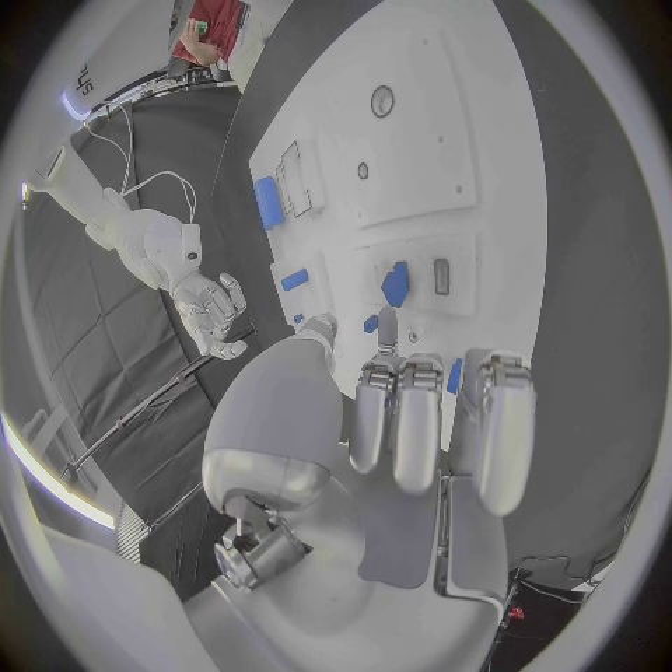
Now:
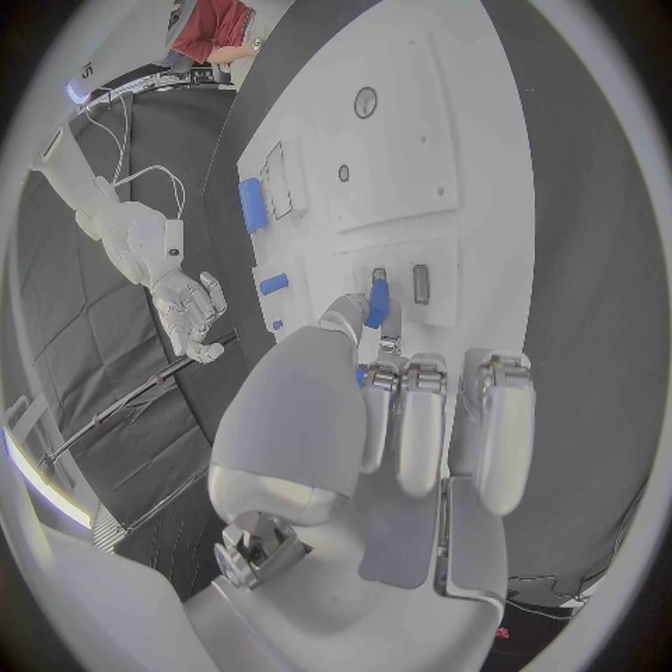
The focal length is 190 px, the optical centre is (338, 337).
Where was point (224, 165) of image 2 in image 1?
[234, 166]
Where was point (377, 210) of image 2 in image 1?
[397, 207]
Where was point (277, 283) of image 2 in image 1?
[298, 279]
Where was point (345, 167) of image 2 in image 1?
[364, 165]
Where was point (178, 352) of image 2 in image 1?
[203, 352]
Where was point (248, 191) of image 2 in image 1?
[263, 190]
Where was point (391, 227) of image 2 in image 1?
[411, 223]
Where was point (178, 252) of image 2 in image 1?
[196, 256]
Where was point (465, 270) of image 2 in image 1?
[483, 263]
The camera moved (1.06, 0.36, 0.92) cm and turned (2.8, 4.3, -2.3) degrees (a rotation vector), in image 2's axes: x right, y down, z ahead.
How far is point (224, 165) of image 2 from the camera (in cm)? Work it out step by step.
Same point in image 1: (234, 166)
Lens distortion: too large to triangulate
Estimated depth: about 33.7 cm
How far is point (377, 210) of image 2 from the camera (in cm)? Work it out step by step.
Same point in image 1: (397, 207)
Lens distortion: too large to triangulate
Estimated depth: about 13.6 cm
